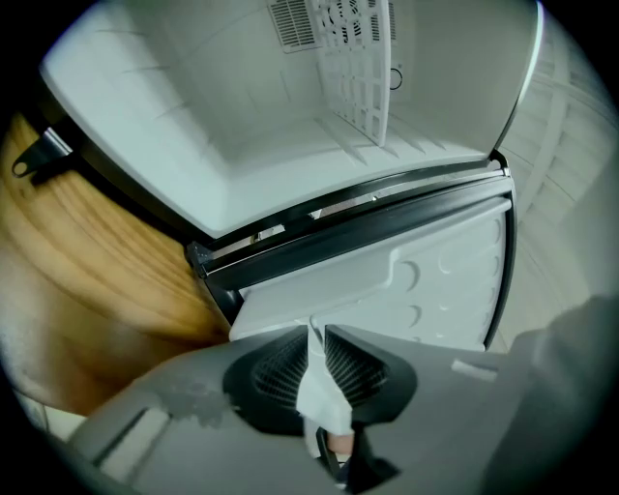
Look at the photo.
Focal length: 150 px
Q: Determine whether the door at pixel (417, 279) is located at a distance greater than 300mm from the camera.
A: no
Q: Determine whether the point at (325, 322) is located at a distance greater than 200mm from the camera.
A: no
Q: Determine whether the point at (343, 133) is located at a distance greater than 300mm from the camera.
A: no
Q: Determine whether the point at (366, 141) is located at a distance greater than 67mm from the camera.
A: yes
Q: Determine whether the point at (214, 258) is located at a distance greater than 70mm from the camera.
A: yes
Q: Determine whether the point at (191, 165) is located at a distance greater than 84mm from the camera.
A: yes
